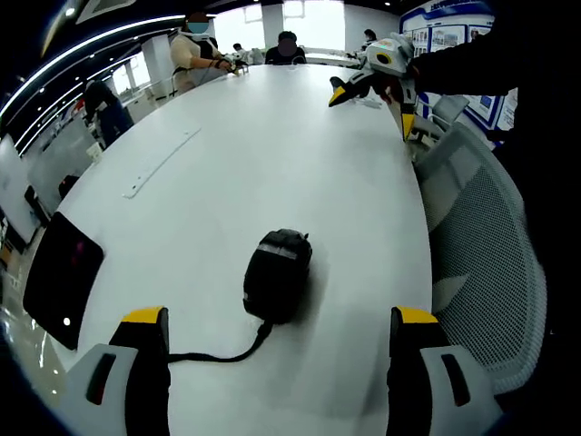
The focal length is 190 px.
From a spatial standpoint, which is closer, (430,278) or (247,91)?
(430,278)

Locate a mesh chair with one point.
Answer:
[481, 245]

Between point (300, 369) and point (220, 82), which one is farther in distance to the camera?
point (220, 82)

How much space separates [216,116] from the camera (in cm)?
54.8

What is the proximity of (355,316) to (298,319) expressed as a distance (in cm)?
6.5

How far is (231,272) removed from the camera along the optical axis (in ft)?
0.755

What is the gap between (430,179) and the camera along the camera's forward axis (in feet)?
1.035

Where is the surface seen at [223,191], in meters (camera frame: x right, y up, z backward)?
(-0.107, 0.051, -0.319)

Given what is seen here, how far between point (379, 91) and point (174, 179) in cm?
45.5

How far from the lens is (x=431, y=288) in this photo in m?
0.198

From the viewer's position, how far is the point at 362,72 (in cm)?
27.0

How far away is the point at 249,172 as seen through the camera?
34.6 centimetres

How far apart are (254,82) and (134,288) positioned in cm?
108.8

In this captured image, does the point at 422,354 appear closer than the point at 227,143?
Yes

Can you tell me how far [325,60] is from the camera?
270.8 centimetres

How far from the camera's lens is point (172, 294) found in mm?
210

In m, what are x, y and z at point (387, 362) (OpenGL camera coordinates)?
(0.115, -0.161, -0.152)

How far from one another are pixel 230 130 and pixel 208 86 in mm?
849
